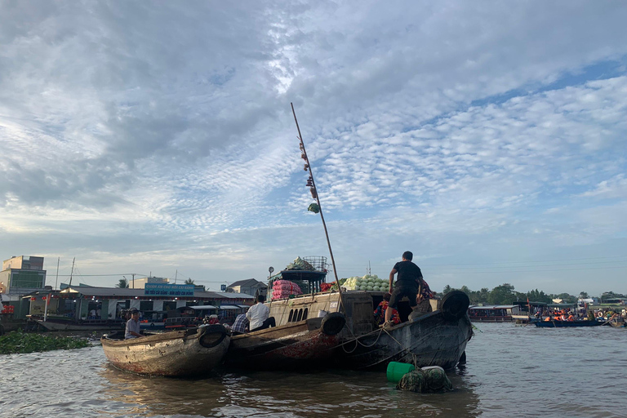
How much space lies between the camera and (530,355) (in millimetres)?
16344

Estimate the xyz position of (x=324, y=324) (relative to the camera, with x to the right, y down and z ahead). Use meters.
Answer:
(0.26, 2.74, 9.77)

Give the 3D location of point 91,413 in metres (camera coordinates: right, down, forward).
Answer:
(-3.99, 3.67, 7.39)

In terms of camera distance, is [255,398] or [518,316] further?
[518,316]

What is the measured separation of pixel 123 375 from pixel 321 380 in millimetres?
5705

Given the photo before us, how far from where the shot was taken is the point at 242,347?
37.2ft

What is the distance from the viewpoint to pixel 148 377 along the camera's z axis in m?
10.9

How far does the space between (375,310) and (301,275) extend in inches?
288

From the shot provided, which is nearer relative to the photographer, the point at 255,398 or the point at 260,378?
the point at 255,398

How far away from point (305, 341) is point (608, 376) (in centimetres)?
818

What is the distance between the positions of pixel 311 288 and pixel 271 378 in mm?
9110

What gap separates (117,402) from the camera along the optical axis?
818cm

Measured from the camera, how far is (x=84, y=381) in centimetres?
1083

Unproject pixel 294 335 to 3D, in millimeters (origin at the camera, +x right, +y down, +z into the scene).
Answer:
(-476, 3133, 10242)

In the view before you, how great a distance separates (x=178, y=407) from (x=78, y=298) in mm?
31020

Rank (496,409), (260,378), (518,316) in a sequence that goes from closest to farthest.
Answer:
(496,409), (260,378), (518,316)

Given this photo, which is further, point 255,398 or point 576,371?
point 576,371

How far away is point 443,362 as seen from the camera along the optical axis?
1043cm

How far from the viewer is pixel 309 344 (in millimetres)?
10164

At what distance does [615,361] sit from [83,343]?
2338 centimetres

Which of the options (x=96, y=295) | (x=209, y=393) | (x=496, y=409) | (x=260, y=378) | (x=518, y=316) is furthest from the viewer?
(x=518, y=316)

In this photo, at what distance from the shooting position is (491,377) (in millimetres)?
10844

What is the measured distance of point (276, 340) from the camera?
10578 mm
